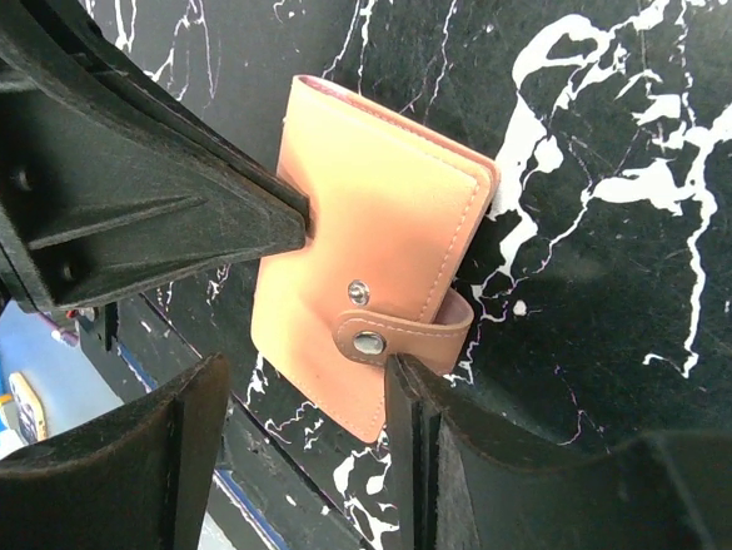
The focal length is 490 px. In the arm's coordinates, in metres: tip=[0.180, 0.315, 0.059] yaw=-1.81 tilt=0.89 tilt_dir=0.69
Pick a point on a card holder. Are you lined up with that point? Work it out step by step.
Card holder: pixel (399, 194)
Where the gripper would land if lowered vertically: (349, 339)
Offset right in the image: about 0.014 m
Offset up in the image: about 0.049 m
Image right, in the arm's axes = (cos(yaw), sin(yaw)) = (cos(-1.81), sin(-1.81)) = (-0.237, -0.972)
Image up, in the arm's axes = (-sin(yaw), cos(yaw)) = (0.972, -0.237)
Move = offset right * image right + offset up * image up = 0.014 * (-0.237, -0.972) + 0.049 * (0.972, -0.237) = (0.044, -0.025) m
Target = tip + move = (0.180, 0.315) + (0.044, -0.025) = (0.224, 0.290) m
Length of the move = sqrt(0.044^2 + (-0.025)^2) = 0.051 m
Lined up (within 0.02 m)? 0.051 >= 0.02, so no
